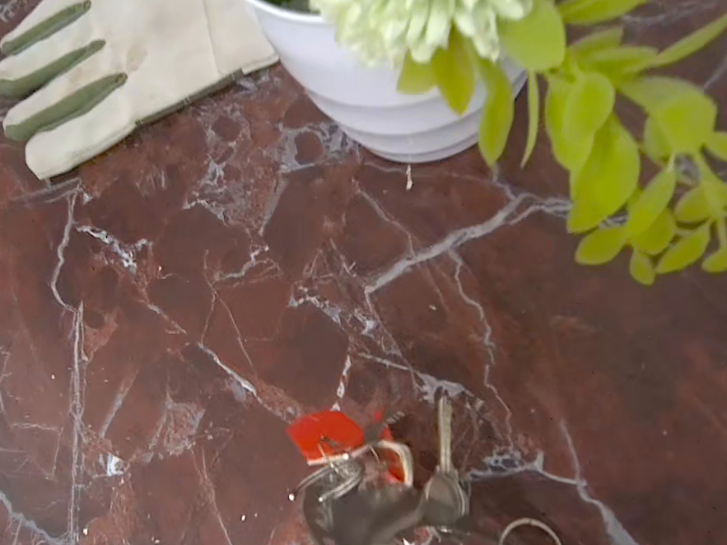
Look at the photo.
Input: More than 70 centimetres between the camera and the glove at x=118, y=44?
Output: no
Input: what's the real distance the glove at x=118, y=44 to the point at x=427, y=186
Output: 22.1 centimetres
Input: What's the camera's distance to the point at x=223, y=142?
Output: 31.9 centimetres
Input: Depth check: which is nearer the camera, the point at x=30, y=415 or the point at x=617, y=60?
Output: the point at x=617, y=60
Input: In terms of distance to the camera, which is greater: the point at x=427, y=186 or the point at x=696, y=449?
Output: the point at x=427, y=186
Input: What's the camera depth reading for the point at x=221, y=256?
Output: 29.4 centimetres
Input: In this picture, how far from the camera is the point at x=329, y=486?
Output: 24.1 centimetres
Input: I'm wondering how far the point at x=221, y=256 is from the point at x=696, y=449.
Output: 22.2 centimetres
